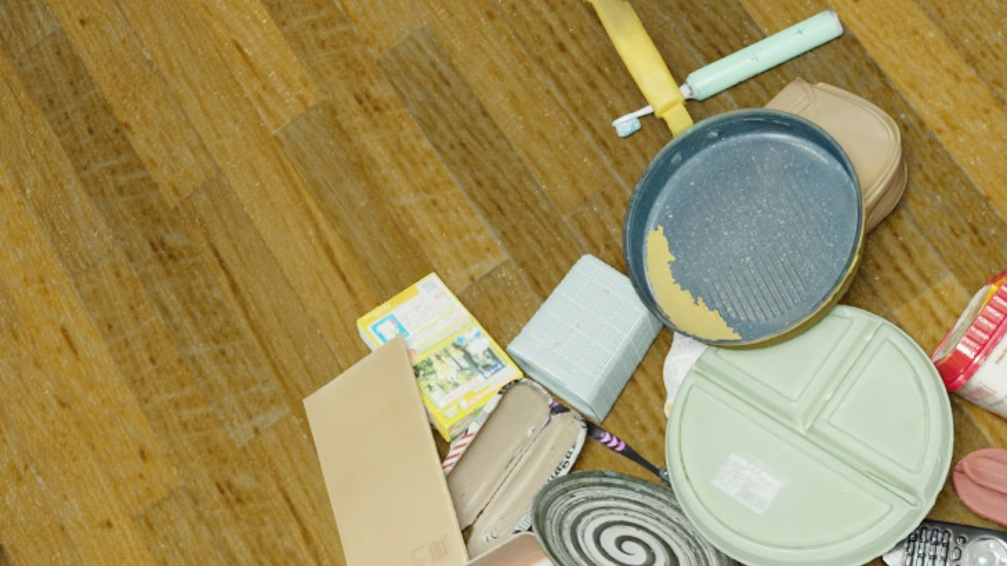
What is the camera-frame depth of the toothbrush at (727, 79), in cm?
115.5
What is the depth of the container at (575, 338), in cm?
110.6
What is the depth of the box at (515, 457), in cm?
110.2
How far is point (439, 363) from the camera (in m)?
1.122
